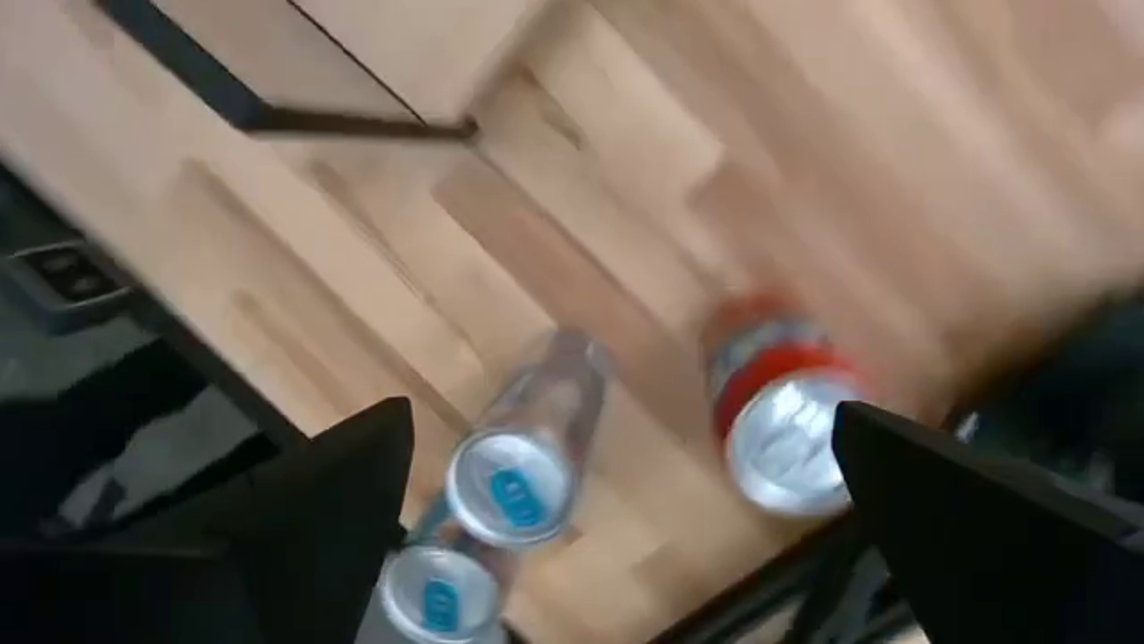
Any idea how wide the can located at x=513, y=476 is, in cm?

4.7 centimeters.

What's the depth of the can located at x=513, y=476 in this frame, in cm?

22.0 centimeters.

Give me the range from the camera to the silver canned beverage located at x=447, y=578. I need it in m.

0.235 meters.

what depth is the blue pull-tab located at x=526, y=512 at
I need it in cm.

22.3 centimeters.

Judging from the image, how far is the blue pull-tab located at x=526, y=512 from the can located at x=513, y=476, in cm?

1.6 centimeters.

